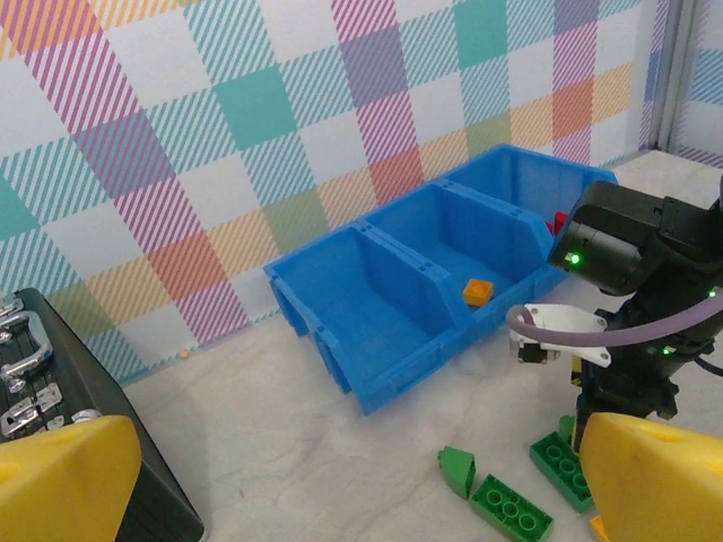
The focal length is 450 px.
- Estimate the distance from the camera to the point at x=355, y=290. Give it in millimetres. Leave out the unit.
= 693
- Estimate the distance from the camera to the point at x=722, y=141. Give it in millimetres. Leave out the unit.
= 792
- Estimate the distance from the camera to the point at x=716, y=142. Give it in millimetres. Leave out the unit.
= 800
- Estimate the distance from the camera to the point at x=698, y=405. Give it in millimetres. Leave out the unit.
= 436
